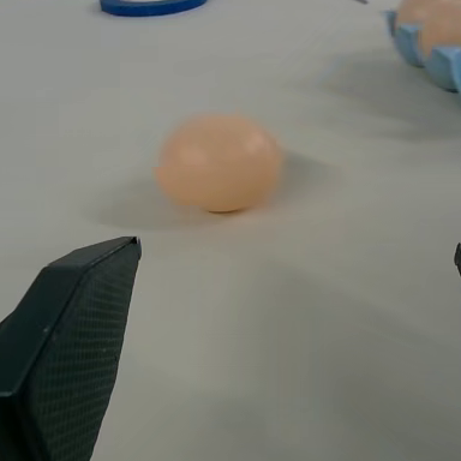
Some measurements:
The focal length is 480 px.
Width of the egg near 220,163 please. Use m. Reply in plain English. It measures about 0.052 m.
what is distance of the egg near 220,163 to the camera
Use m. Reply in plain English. Roughly 0.191 m.
